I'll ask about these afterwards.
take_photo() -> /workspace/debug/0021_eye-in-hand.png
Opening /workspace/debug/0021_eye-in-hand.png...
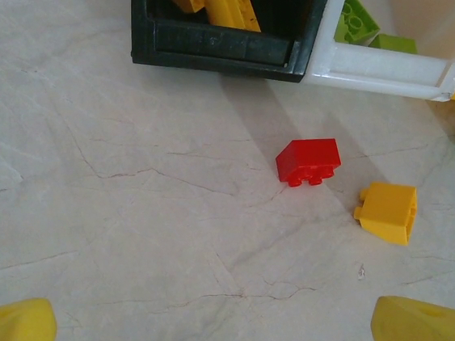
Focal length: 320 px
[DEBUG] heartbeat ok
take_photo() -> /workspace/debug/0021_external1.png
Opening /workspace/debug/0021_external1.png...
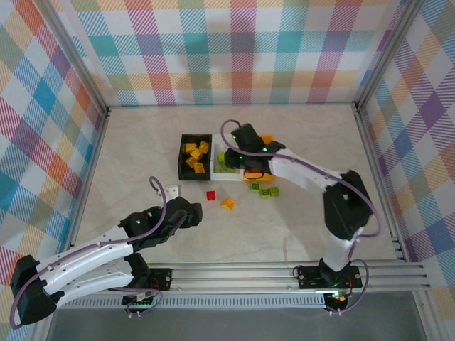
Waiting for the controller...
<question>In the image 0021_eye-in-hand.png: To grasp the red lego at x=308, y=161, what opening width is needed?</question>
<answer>Somewhere near 4.3 centimetres.</answer>
